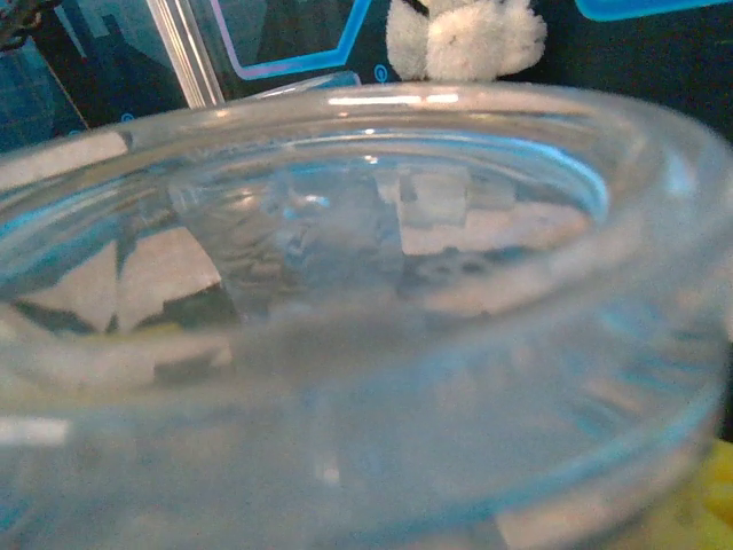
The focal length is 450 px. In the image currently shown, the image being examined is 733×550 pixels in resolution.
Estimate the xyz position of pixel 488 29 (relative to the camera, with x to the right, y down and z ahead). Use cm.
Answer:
(8.3, -17.3, 30.8)

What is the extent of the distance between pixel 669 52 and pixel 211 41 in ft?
1.884

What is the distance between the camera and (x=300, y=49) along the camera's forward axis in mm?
539

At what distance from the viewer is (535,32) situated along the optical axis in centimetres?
32.2

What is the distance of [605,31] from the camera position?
33.6 centimetres

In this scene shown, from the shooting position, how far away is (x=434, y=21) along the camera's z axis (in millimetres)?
305

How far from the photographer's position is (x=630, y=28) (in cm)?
32.5

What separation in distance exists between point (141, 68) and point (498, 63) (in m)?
0.532

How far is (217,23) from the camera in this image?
61.1 cm

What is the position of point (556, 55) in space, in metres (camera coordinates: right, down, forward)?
(0.154, -0.184, 0.365)

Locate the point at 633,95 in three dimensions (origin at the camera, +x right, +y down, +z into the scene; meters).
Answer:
(0.206, -0.142, 0.343)

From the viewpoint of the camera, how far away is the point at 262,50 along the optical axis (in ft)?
1.905

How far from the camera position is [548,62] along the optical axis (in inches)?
14.62

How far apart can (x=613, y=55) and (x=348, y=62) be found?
0.275 m

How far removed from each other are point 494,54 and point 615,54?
0.331ft

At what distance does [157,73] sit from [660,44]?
0.622m

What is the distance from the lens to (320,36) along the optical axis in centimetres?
51.0
